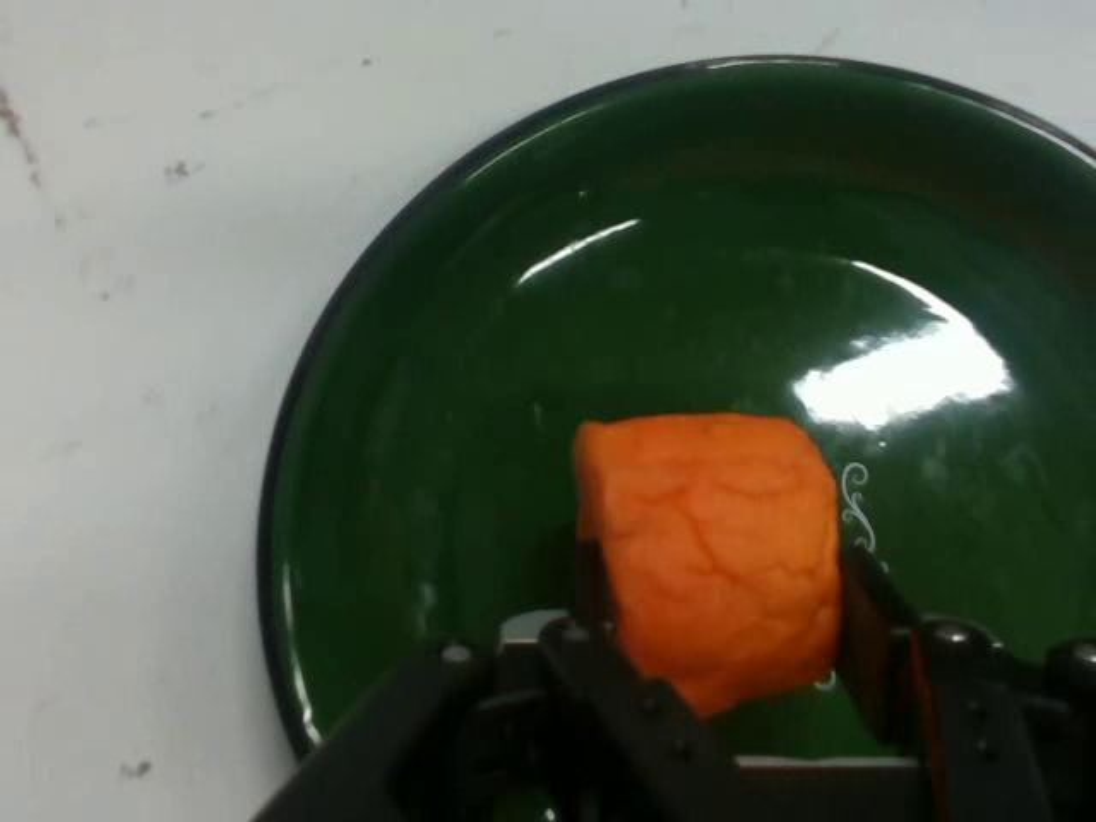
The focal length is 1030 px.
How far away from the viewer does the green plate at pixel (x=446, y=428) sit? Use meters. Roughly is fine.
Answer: 0.26 m.
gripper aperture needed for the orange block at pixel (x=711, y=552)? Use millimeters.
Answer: 41 mm.
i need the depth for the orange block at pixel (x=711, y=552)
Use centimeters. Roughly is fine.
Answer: 18 cm.
